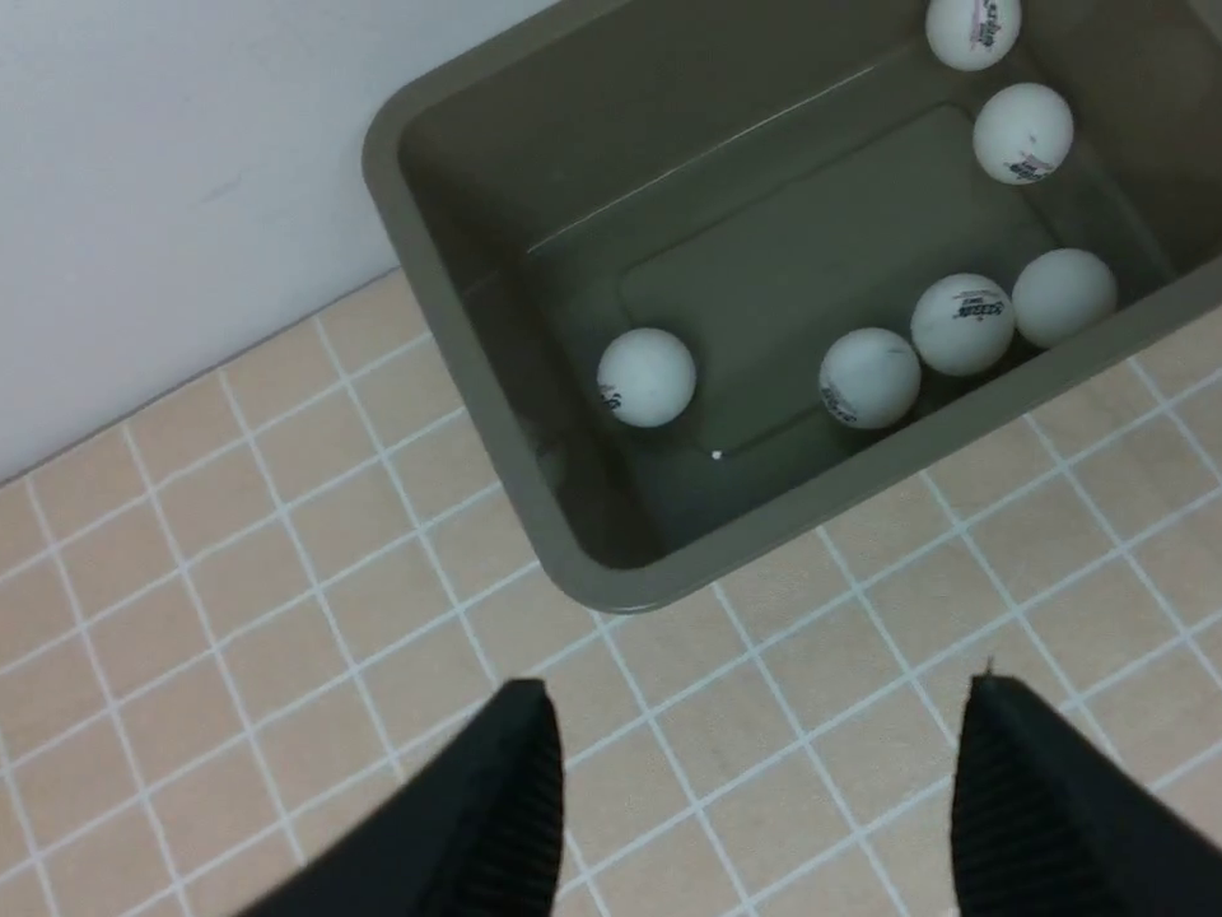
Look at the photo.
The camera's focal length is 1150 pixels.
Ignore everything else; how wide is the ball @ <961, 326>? 40 mm.
